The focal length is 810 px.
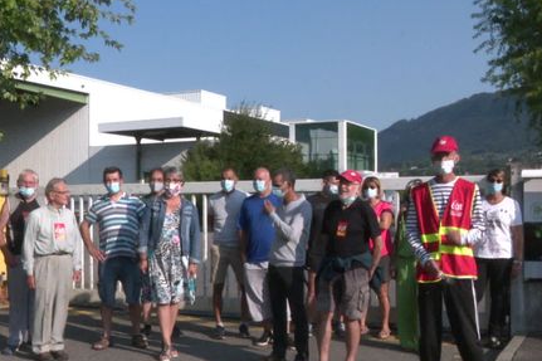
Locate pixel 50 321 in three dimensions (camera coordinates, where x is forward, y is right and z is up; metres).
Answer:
(8.39, -2.29, -1.47)

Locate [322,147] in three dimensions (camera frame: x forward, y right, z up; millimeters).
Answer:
(45855, 2926, 1852)

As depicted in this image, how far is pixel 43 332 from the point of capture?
8.32m

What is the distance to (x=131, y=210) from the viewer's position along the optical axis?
8.92 metres

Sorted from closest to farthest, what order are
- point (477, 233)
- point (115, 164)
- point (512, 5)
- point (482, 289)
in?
point (477, 233) → point (482, 289) → point (512, 5) → point (115, 164)

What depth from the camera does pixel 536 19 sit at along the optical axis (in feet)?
67.2

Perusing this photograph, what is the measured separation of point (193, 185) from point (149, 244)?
2.65 metres

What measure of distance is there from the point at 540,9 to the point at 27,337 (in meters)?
15.9

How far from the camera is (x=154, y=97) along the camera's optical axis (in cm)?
3989

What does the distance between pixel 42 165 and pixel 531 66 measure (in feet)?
77.1

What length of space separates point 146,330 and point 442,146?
4635 millimetres

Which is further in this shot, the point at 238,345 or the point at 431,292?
the point at 238,345

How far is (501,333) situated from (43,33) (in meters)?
7.46

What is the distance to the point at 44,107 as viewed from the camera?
35.2 meters

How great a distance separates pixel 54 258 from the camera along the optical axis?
843cm

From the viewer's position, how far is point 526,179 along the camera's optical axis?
887 cm

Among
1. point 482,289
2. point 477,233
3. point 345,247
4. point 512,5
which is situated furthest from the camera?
point 512,5

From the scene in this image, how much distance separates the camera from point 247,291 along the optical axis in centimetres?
851

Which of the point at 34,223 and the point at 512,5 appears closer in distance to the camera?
the point at 34,223

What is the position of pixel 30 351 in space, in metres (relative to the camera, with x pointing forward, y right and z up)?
(8.87, -2.65, -1.89)

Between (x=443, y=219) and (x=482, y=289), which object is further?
(x=482, y=289)

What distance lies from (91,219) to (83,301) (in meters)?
3.48

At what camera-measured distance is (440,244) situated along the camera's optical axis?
6.04 m
